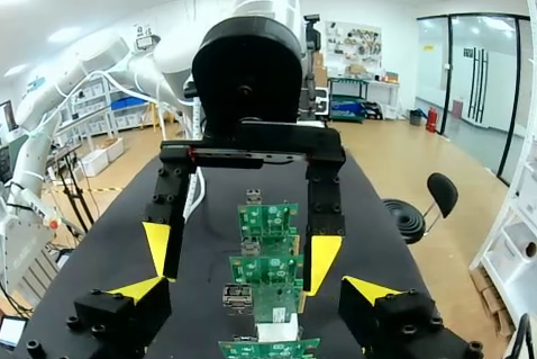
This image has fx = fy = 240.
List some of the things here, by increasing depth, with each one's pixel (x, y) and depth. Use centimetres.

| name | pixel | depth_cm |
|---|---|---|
| green circuit board | [252, 270] | 20.1 |
| green circuit board | [272, 303] | 22.8 |
| green circuit board | [273, 220] | 26.5 |
| black stool | [410, 222] | 100.3 |
| white storage bin | [94, 161] | 253.6 |
| white storage bin | [117, 149] | 298.5 |
| red fire extinguisher | [433, 114] | 319.9 |
| black trash bin | [417, 116] | 347.8 |

